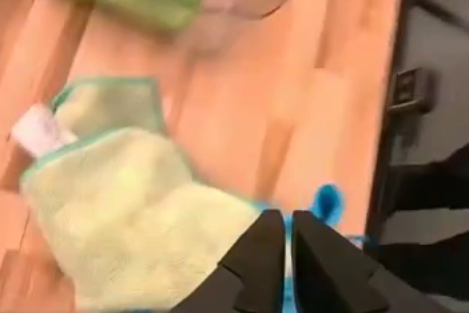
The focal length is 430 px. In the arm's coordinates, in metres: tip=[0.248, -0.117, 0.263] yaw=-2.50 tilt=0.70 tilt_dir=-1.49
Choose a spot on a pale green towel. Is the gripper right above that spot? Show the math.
Pale green towel: at (122, 214)
Spot straight below the gripper: (142, 248)
Error right in the picture ~ -0.013 m
Error up in the picture ~ 0.024 m
Picture right, in the arm's axes = (cos(yaw), sin(yaw)) = (cos(-2.50), sin(-2.50)) = (-0.801, -0.598)
Picture up, in the arm's axes = (-sin(yaw), cos(yaw)) = (0.598, -0.801)
Move = error right * picture right + error up * picture up = -0.013 * (-0.801, -0.598) + 0.024 * (0.598, -0.801) = (0.025, -0.011) m
Target = tip + move = (0.248, -0.117) + (0.025, -0.011) = (0.273, -0.128) m
Distance to move = sqrt(0.025**2 + (-0.011)**2) = 0.027 m
Lined up (within 0.02 m)? 0.027 >= 0.02, so no
